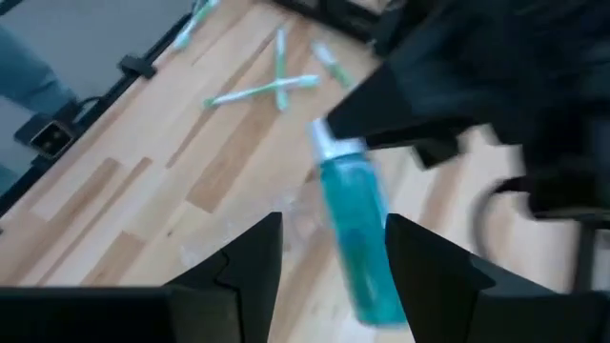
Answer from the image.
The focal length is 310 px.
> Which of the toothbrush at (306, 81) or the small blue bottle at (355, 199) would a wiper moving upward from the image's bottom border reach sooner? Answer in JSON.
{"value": "the small blue bottle"}
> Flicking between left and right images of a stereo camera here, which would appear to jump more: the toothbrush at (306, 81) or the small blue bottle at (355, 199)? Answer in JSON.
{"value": "the small blue bottle"}
